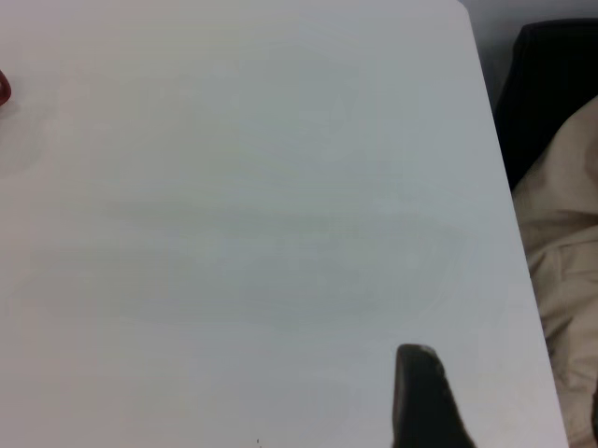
* **3D dist the point at (396, 363) to the point at (452, 266):** 4 in.
* **the point at (396, 363) or the point at (300, 172) in front:** The point at (396, 363).
* **depth at the point at (452, 266):** 21 in.
* **real distance the point at (125, 162) to the point at (187, 401):** 9 in.
* **estimated depth of the point at (235, 46):** 25 in.
